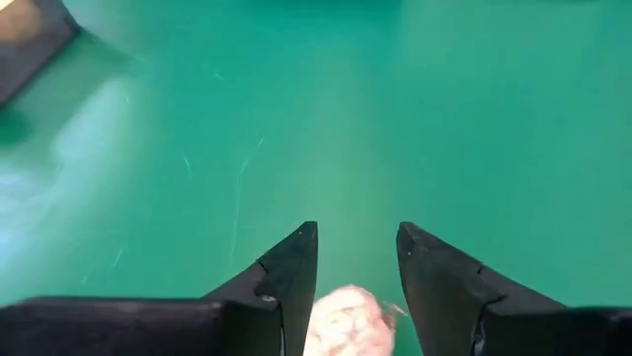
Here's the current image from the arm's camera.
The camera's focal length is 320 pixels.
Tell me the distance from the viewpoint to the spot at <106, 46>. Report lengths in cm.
34.9

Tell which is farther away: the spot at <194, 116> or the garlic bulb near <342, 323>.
spot at <194, 116>

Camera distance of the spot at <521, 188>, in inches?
7.6

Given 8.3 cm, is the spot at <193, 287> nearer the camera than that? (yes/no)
No.

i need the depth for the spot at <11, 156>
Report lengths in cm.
27.7

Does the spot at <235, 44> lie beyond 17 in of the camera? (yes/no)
No.

